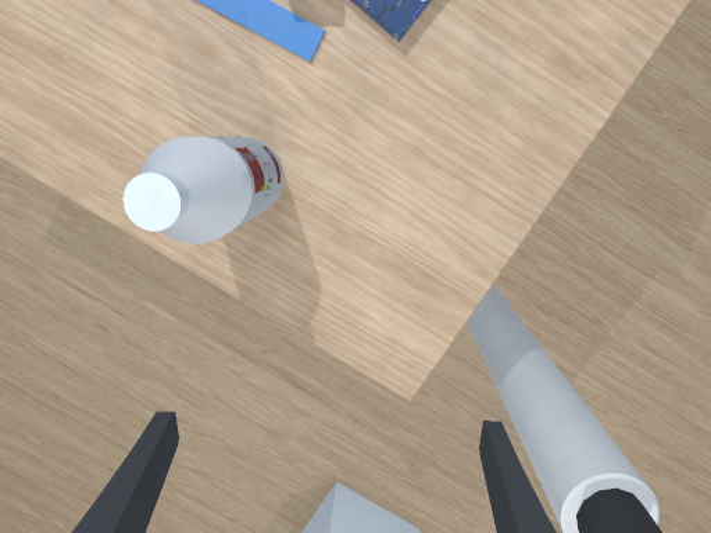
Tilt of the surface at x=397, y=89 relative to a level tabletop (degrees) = 0°
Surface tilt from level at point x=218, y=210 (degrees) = 64°
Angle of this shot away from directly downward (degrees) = 13°
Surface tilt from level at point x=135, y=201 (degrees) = 0°
